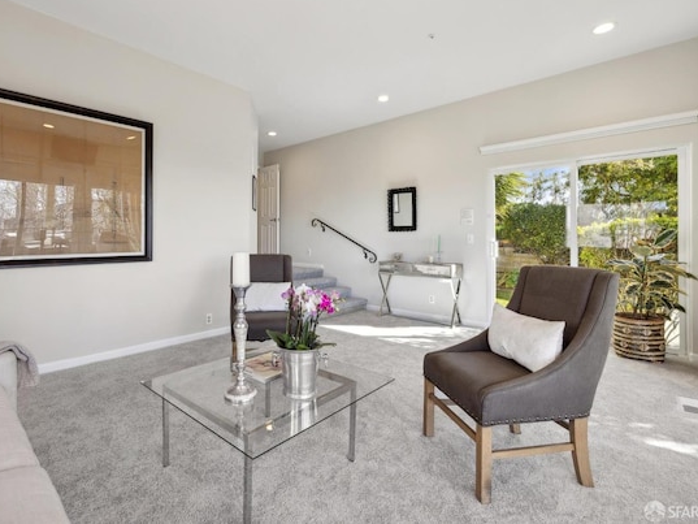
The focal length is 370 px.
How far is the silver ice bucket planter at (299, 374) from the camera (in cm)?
165.0
